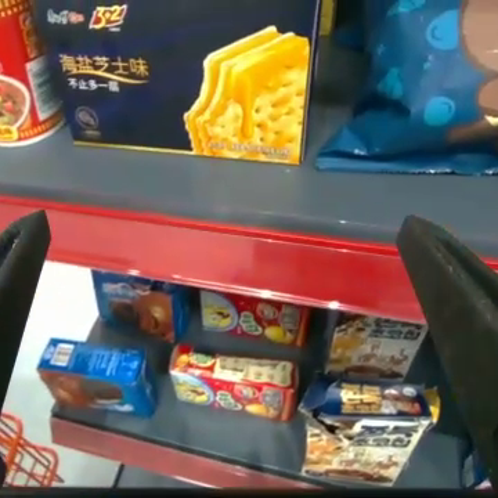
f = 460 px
how long is the dark blue cracker box at pixel (94, 375) -> 149 millimetres
